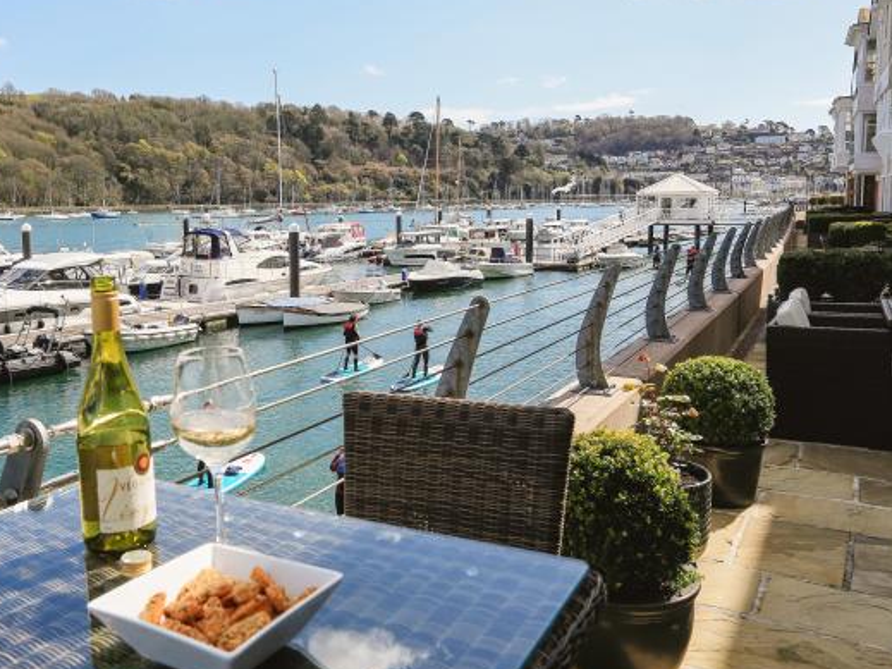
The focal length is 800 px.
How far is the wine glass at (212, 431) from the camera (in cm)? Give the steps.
Edges: (217, 345), (217, 542)
True span ≈ 35.7 cm
Span in the image = 542 - 345 = 197 px
Depth = focal length × true span / span in the image = 800 × 35.7 / 197 = 145.0 cm
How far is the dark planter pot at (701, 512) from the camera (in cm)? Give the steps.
Edges: (681, 461), (701, 555)
True span ≈ 38.2 cm
Span in the image = √((701 - 681)² + (555 - 461)²) = 96 px
Depth = focal length × true span / span in the image = 800 × 38.2 / 96 = 318.3 cm
